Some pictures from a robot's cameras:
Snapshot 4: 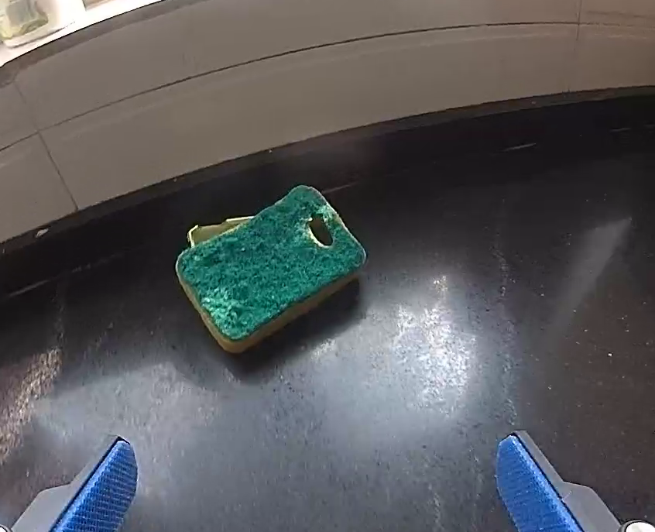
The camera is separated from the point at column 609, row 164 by 38.0 centimetres.
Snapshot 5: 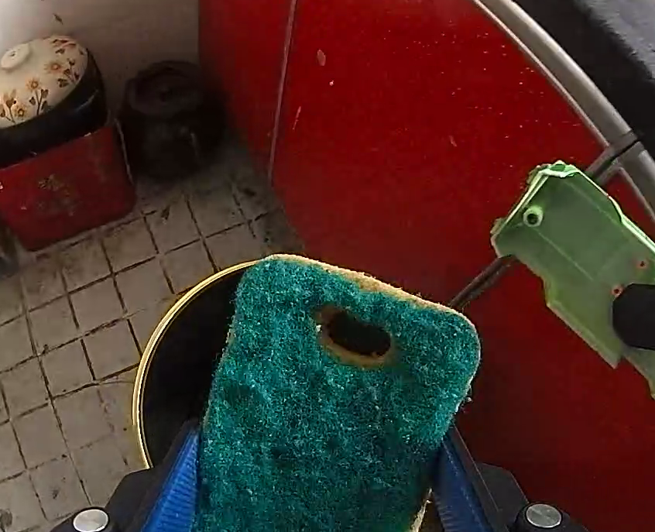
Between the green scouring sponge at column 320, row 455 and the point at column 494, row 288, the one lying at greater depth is the point at column 494, row 288.
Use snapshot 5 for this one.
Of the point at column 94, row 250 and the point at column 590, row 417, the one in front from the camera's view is the point at column 590, row 417.
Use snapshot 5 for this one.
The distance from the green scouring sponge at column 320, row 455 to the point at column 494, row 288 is 32.3 centimetres.
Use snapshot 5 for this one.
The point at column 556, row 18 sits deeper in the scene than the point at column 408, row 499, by 9.9 centimetres.
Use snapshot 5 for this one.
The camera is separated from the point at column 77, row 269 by 85.1 centimetres.
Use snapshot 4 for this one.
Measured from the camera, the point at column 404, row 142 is 36.3 centimetres away.
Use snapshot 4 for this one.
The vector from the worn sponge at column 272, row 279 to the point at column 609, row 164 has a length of 33.1 centimetres.
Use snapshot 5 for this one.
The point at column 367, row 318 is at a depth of 11.0 centimetres.
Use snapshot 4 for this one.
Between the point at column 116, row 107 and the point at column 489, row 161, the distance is 29.7 centimetres.
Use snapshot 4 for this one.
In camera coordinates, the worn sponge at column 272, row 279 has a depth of 26.7 centimetres.
